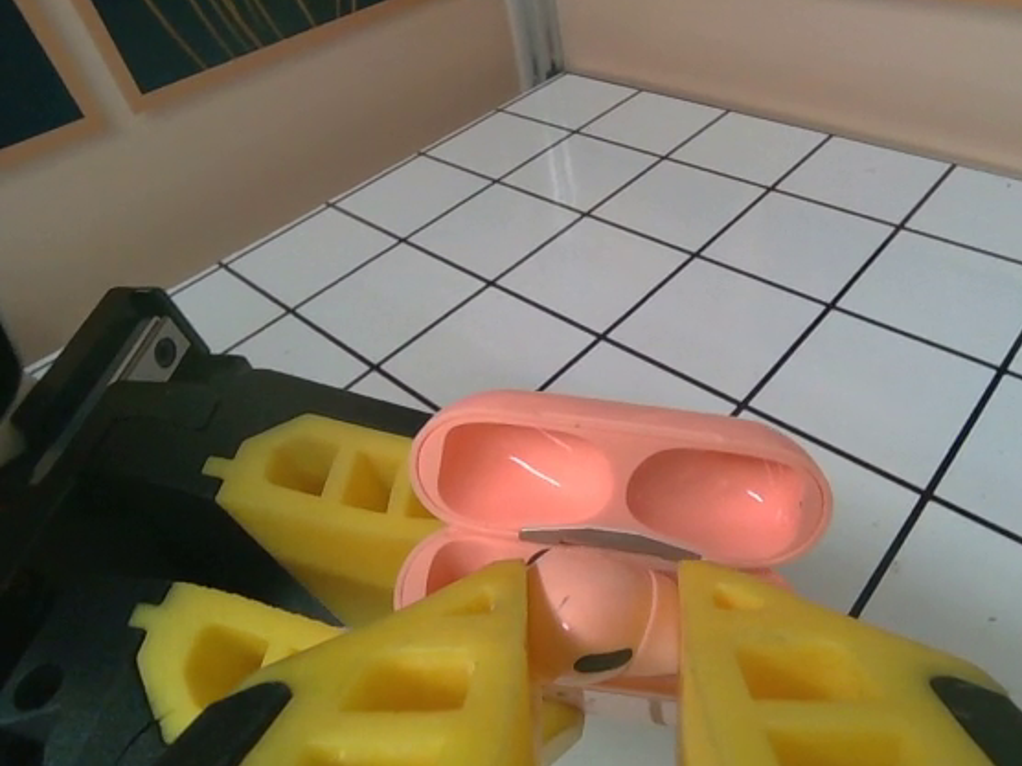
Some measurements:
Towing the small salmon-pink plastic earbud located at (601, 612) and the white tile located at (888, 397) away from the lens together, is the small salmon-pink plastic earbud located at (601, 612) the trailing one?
yes
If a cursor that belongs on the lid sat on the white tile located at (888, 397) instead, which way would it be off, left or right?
right
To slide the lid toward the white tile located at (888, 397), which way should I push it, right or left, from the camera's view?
right
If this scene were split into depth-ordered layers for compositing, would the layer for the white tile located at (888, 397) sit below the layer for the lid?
yes
